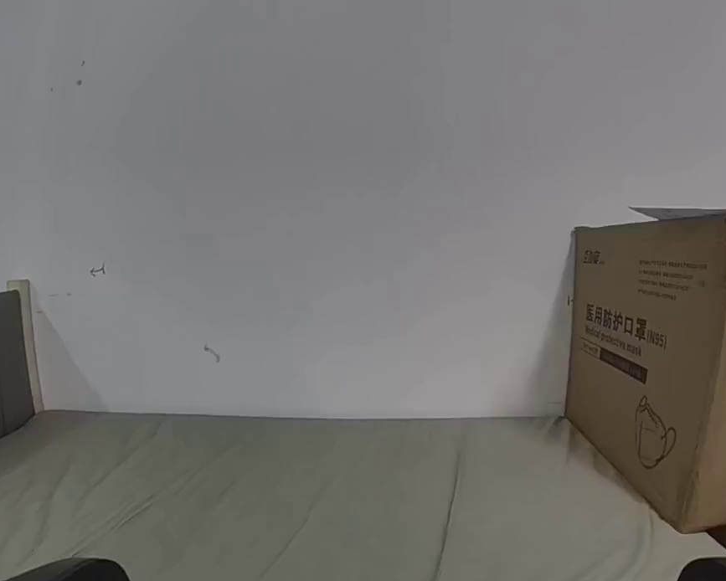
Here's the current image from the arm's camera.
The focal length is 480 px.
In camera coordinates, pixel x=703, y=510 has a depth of 0.56 m.
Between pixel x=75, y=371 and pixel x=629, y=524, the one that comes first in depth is pixel x=629, y=524.
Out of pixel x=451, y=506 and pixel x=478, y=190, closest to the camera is pixel x=451, y=506.
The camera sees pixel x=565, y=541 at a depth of 0.59 m.
